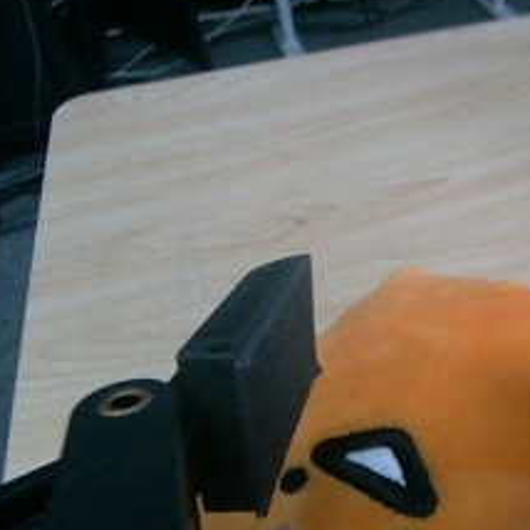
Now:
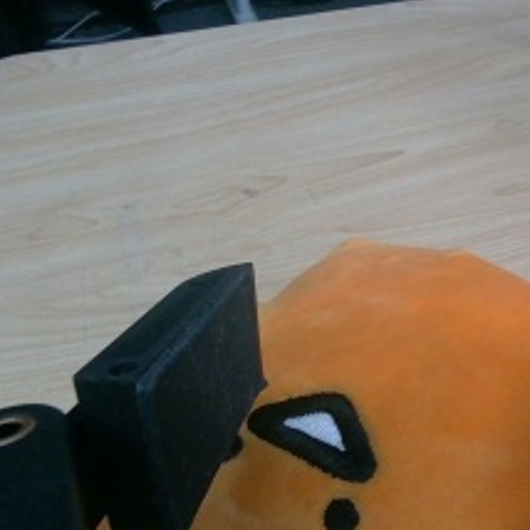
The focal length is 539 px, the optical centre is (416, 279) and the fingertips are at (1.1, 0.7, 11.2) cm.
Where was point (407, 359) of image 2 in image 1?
[464, 394]
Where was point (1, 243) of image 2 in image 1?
[72, 272]
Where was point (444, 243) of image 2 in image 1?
[491, 270]
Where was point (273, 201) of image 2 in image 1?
[324, 230]
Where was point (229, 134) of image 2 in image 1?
[280, 165]
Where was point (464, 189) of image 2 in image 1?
[510, 215]
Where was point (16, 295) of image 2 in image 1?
[85, 322]
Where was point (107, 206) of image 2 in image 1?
[168, 236]
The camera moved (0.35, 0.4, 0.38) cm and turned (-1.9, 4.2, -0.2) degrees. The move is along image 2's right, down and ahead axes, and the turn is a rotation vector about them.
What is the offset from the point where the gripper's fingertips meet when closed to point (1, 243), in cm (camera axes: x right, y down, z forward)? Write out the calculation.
Same point in image 1: (72, 272)
Lens distortion: small, but there's too little parallax to triangulate reliably
Depth by eye ≈ 26.2 cm
Right of the camera ≈ -20.4 cm
Down from the camera ≈ -1.8 cm
From the fingertips = (right, down, depth) - fingertips = (-20.4, -1.8, 26.2) - (1.1, 0.7, 11.2) = (-21.5, -2.5, 15.0) cm
Between the fingers? no
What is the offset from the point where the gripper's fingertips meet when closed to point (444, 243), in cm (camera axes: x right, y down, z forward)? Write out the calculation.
Same point in image 1: (491, 270)
Lens distortion: small
Corrected for the turn = (491, 270) rotated by (1.9, -4.2, 0.2) degrees = (451, 252)
Disparity in y = 252 - 243 = 9 px, too small to triangulate
Depth by eye ≈ 27.5 cm
Right of the camera = (x - centre x) × depth / focal length = (444 - 416) × 27.5 / 539 = 1.4 cm
Down from the camera = (y - centre y) × depth / focal length = (243 - 279) × 27.5 / 539 = -1.8 cm
From the fingertips = (right, down, depth) - fingertips = (1.4, -1.8, 27.5) - (1.1, 0.7, 11.2) = (0.3, -2.5, 16.3) cm
Between the fingers? no
